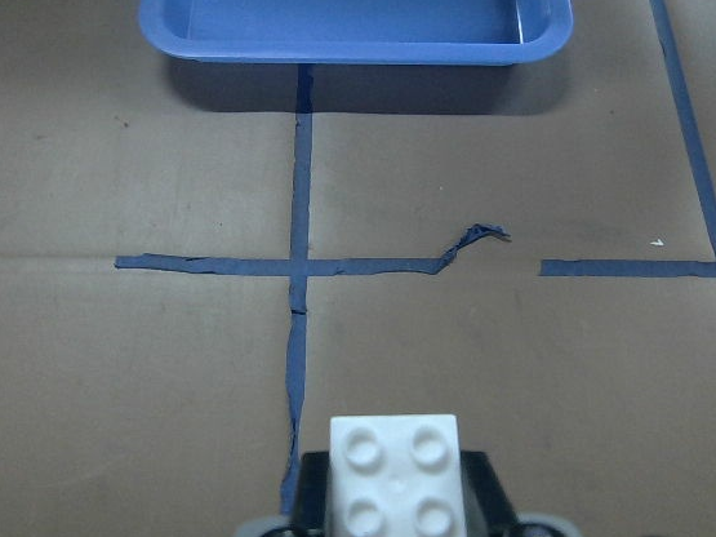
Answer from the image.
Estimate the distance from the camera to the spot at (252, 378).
Approximately 31.1 cm
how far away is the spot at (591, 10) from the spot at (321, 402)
Approximately 31.9 cm
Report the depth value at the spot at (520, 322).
Approximately 32.4 cm
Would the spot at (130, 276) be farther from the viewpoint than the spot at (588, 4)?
Nope
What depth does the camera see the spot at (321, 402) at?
Approximately 30.6 cm
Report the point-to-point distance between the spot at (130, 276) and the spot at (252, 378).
Approximately 9.1 cm
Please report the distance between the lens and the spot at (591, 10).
Approximately 41.1 cm
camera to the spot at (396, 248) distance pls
Approximately 34.0 cm
